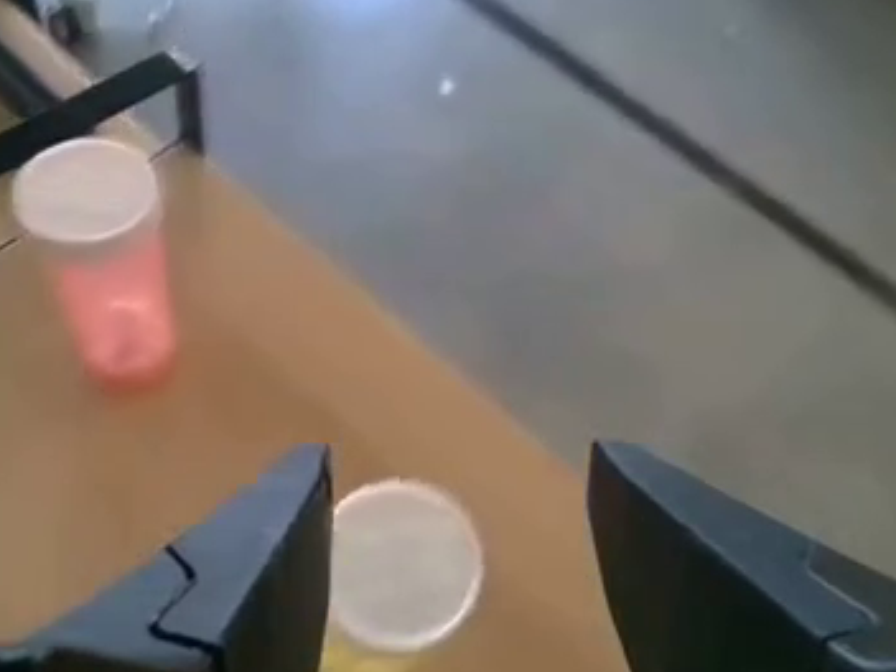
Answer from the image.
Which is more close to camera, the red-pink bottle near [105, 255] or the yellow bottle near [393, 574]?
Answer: the yellow bottle
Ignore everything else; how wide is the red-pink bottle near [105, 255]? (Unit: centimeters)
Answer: 2.4 cm
